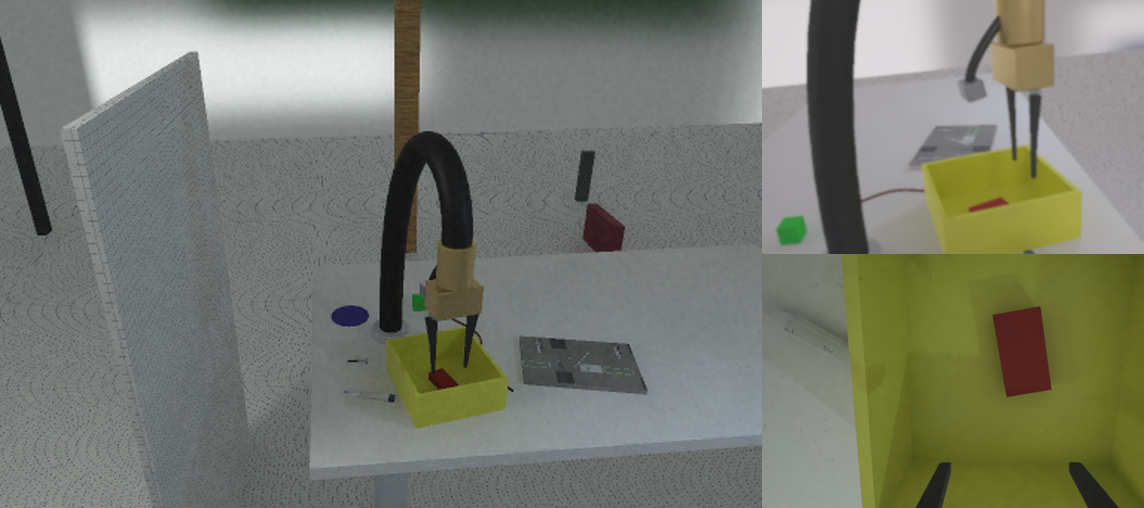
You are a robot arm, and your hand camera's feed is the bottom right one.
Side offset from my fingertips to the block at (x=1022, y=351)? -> 1.3 cm to the right
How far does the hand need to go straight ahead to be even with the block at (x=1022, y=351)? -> 6.0 cm
